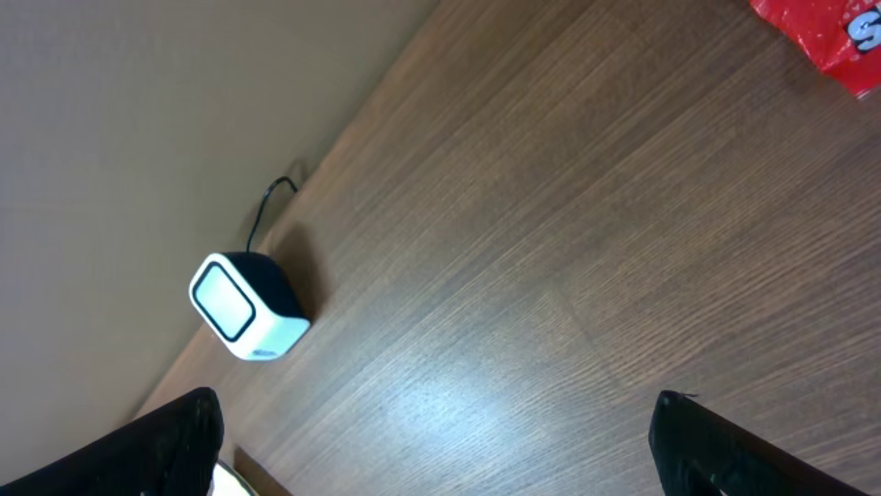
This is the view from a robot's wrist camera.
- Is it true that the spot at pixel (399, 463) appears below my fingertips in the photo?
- Yes.
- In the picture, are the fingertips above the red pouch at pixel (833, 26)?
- No.
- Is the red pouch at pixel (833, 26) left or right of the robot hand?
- Right, I think.
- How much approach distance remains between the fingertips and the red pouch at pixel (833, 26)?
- 8.5 inches ahead.
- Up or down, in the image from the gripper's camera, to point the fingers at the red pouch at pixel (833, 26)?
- In the picture, up.
